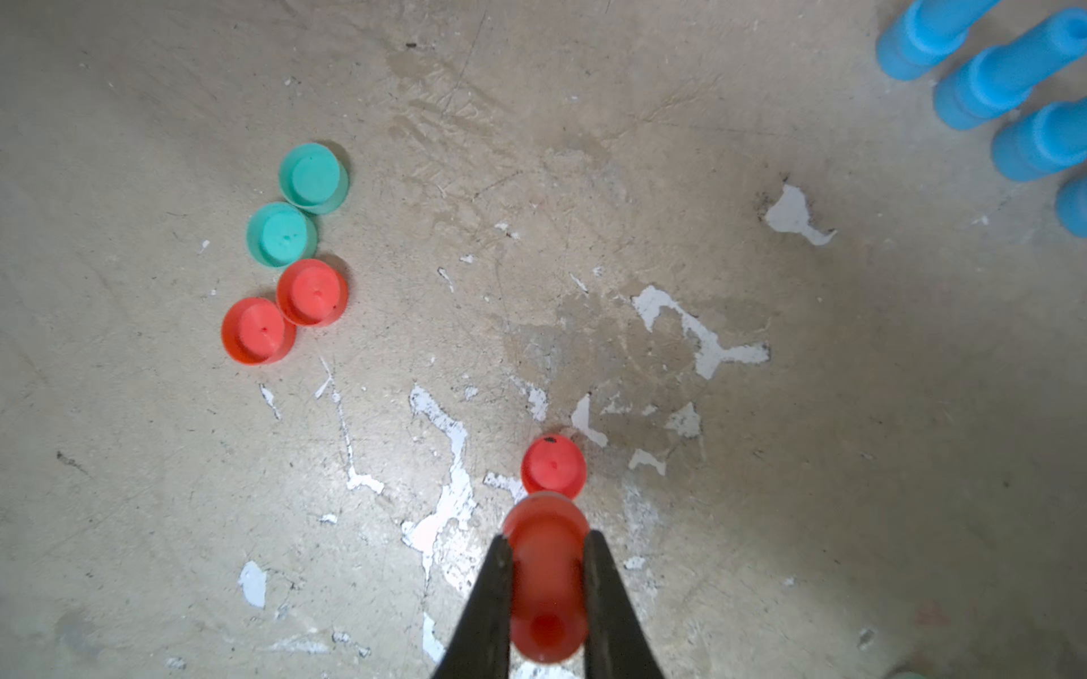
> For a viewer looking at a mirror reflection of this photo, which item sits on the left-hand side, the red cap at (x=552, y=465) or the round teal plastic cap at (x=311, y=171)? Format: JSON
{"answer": "the red cap"}
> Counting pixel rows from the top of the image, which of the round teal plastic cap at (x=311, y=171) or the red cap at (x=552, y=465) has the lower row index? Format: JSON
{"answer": "the round teal plastic cap"}
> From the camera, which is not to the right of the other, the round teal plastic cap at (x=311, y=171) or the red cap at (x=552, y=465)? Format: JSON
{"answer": "the round teal plastic cap"}
